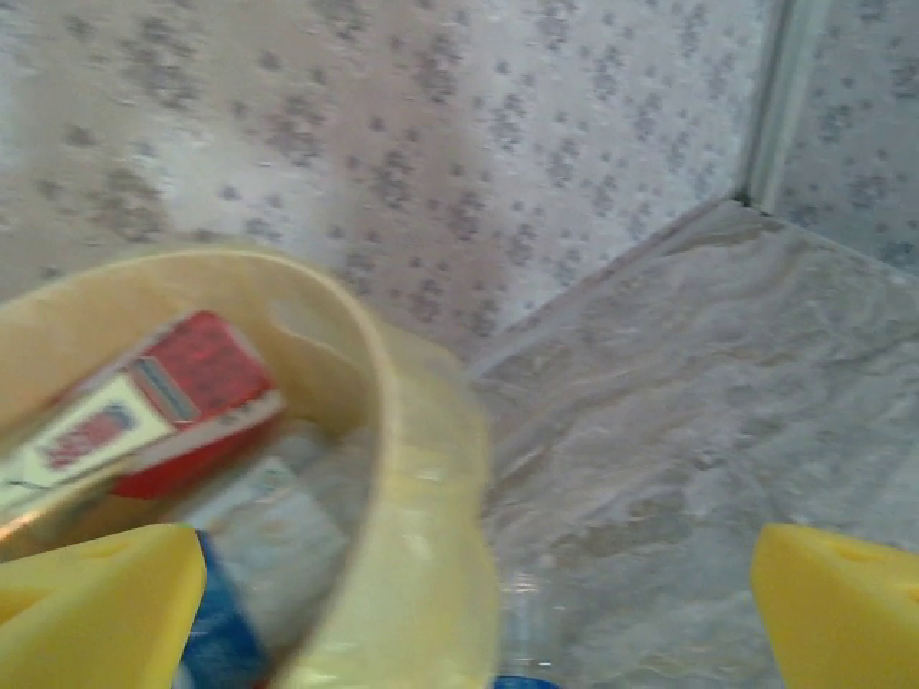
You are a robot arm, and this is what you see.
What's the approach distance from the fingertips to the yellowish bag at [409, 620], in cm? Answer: 5.7 centimeters from the fingertips.
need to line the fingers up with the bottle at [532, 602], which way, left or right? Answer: Going by the photo, right.
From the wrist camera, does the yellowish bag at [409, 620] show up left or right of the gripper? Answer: Should be left.
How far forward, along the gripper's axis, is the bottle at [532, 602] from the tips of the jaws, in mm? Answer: Something like 235 millimeters.
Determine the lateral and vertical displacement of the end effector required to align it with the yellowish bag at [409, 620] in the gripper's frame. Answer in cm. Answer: It's 2.0 centimeters to the left and 8.8 centimeters down in the gripper's frame.
